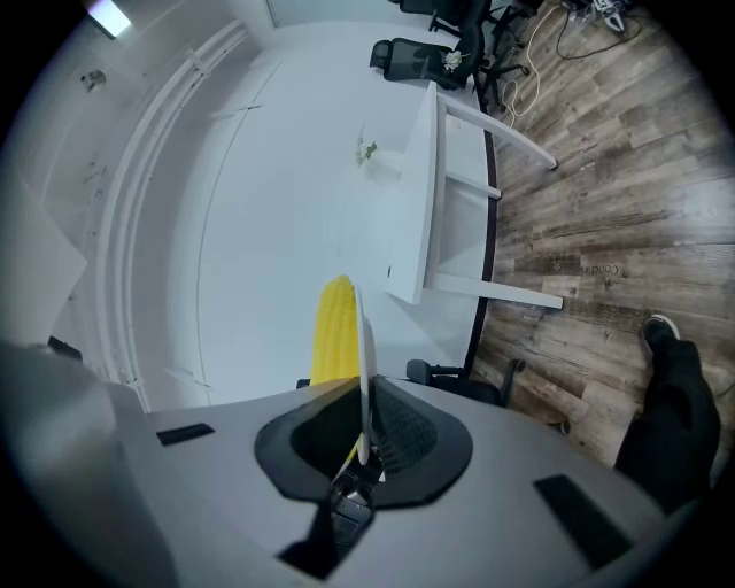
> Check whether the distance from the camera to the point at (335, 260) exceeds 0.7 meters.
Yes
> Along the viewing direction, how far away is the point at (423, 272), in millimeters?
469 millimeters
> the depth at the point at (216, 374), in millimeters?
1138 millimeters
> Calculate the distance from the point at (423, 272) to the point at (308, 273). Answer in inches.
33.0 inches
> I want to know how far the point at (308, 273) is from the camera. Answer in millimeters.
1102 millimeters
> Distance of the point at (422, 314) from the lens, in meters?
1.153 meters
